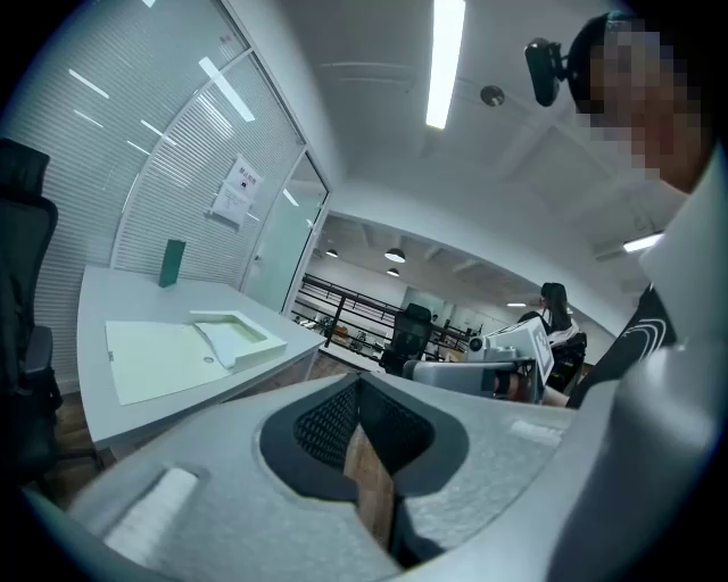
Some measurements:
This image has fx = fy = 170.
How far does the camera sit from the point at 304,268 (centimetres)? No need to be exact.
It's roughly 254 cm from the lens.
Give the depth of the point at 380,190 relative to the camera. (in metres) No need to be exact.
Roughly 2.57 m from the viewpoint.
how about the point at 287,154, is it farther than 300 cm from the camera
No.
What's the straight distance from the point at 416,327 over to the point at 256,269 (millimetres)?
Around 2006 mm.
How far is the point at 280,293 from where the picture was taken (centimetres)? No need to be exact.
I'd estimate 232 cm.
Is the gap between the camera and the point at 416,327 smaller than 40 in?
No.
